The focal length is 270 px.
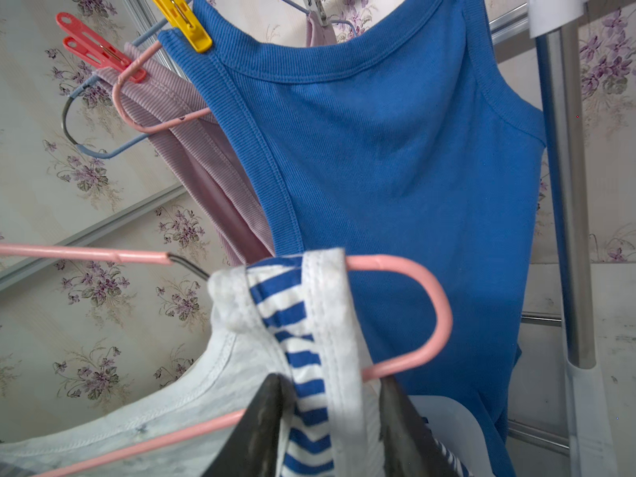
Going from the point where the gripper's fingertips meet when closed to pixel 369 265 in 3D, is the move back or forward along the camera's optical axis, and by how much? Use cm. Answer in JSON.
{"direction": "back", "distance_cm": 1.7}

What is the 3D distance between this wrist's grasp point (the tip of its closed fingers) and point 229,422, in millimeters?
45

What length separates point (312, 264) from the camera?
80 mm

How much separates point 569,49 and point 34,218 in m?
0.882

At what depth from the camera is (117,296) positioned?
68.9cm

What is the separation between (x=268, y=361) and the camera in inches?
3.66

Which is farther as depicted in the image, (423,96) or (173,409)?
(423,96)

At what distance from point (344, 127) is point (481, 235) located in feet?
0.623

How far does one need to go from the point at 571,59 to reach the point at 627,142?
36.0cm

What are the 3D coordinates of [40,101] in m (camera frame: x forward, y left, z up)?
(0.609, 0.607, 0.278)

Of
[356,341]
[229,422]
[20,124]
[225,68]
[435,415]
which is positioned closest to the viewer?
[356,341]

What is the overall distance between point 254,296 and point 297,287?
15mm

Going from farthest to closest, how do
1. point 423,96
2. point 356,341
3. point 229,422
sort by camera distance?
point 423,96 > point 229,422 > point 356,341

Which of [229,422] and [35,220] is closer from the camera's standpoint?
[229,422]

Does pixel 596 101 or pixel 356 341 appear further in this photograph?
pixel 596 101

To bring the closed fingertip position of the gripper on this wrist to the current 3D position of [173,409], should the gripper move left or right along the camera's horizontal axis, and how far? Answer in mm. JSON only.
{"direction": "left", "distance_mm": 70}

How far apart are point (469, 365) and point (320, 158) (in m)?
0.268

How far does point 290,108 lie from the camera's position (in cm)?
21.1

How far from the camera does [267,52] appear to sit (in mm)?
194

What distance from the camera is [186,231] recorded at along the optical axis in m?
0.817

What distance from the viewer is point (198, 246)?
84.1 cm

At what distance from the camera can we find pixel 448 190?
0.920 ft

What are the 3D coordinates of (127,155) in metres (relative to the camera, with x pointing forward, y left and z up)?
(0.721, 0.498, 0.204)

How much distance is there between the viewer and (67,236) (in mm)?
629

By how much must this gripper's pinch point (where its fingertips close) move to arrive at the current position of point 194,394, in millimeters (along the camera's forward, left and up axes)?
(24, 58, -13)

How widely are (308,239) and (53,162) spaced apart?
28.23 inches

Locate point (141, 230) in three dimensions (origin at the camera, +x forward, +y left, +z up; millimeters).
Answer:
(735, 470, 19)
